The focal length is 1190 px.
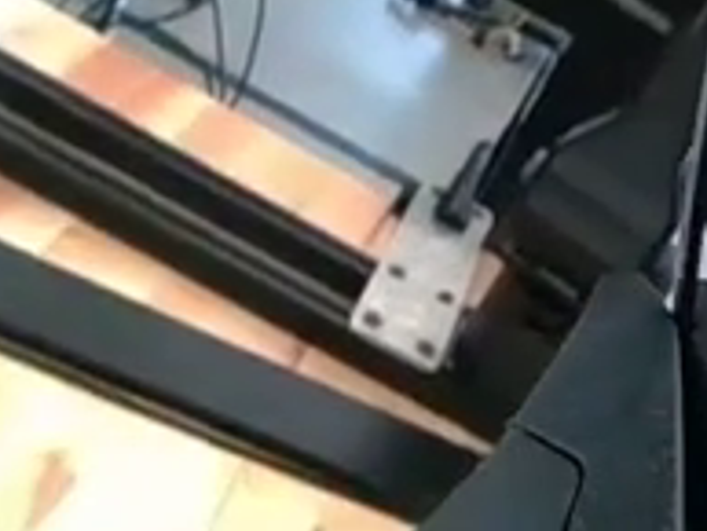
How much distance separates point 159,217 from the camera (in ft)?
2.029

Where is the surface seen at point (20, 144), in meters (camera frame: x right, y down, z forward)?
(-0.159, -0.061, 0.615)

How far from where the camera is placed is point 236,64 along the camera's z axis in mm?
2654

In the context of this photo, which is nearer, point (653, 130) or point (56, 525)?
point (56, 525)

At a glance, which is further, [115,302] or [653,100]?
[115,302]

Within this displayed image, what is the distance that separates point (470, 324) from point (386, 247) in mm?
99

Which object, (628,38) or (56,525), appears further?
(628,38)

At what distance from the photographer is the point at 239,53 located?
269.7cm

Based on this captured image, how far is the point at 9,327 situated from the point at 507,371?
232 mm

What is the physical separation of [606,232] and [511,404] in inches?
4.70

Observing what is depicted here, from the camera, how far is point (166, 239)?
24.09 inches

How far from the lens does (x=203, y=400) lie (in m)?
0.537

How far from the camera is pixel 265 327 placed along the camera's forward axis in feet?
1.990

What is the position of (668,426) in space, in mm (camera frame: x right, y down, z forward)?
(20, 10, 75)

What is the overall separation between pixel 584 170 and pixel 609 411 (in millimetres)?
465

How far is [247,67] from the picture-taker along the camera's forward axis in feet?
8.755

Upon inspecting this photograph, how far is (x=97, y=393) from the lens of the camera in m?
0.526
